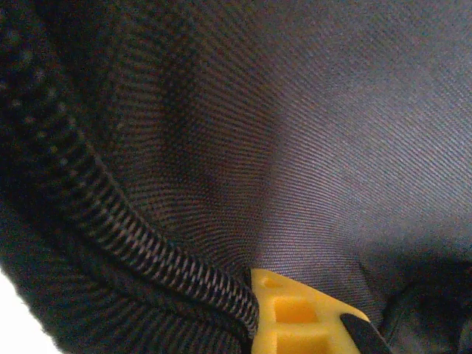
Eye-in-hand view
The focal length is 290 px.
(1) In the gripper's frame of reference, is the zip teeth located at (148, 258) up or down from the jaws' axis, and how much?
Solution: 3.5 centimeters up.
(2) to reach the zip teeth located at (148, 258) do the jaws go right?
Solution: No.
(3) What's the depth of the zip teeth located at (148, 258) in this frame?
Solution: ~5.3 centimeters.
